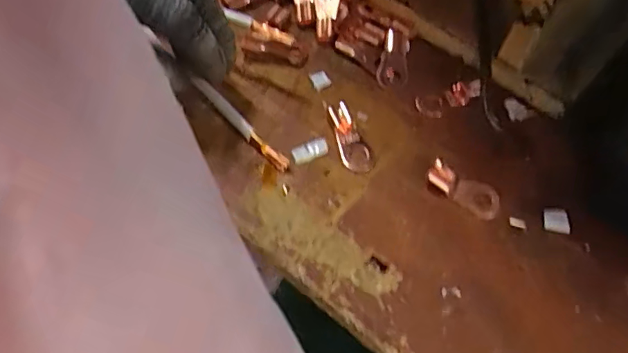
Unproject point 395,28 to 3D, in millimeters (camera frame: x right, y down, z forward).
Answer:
(52, -96, 345)

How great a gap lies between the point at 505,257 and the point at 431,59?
5.24 inches

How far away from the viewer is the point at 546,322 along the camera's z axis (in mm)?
266

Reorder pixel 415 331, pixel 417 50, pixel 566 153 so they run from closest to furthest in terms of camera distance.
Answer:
pixel 415 331 → pixel 566 153 → pixel 417 50

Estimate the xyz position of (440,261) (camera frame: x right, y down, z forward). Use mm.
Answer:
(64, 43, 274)

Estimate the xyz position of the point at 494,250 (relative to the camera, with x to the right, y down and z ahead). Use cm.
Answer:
(9.2, 3.8, 28.2)

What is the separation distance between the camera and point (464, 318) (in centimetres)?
26.5

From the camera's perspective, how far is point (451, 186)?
0.970ft

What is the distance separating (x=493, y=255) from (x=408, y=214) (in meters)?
0.047

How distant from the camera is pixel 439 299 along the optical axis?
0.268 m

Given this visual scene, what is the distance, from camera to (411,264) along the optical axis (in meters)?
0.274

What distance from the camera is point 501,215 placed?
290 millimetres

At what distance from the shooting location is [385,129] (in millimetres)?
315

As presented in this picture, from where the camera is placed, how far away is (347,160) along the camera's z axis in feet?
1.003

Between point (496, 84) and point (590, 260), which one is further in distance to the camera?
point (496, 84)

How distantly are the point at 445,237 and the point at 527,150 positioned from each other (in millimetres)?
77

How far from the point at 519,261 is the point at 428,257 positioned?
0.048 m

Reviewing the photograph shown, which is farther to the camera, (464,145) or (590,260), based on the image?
(464,145)

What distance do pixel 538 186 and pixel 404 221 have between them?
0.077 meters

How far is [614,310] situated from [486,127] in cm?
11.2

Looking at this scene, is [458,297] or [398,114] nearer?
[458,297]

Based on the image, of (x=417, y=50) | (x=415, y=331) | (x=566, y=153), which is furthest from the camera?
(x=417, y=50)

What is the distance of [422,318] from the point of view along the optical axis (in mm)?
264
